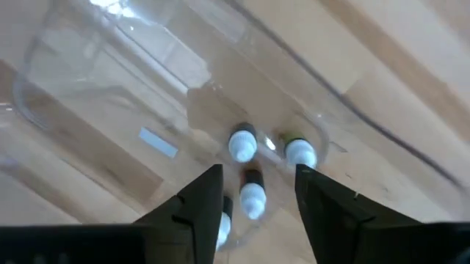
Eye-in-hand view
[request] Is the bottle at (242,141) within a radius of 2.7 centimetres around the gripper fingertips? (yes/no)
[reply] No
